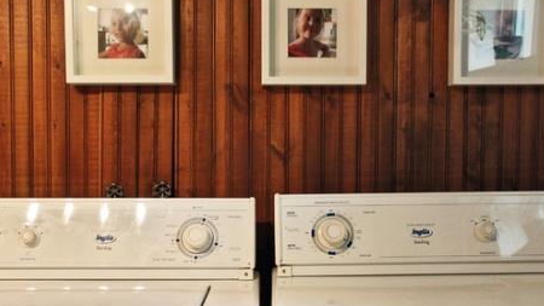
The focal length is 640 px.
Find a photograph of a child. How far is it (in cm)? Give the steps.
Location: (123, 33)
Endpoints: (98, 34), (148, 32)
Apparent span = √((148 - 98)² + (34 - 32)²) = 50 px
True span ≈ 11.6 cm
Depth = focal length · true span / apparent span = 640 · 11.6 / 50 = 148.5 cm
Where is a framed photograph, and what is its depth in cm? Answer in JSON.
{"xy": [503, 30], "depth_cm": 151.3}
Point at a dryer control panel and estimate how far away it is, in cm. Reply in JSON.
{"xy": [444, 227], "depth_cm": 137.7}
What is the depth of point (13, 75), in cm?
153.0
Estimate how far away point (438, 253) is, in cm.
136.5
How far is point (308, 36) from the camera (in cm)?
151.9
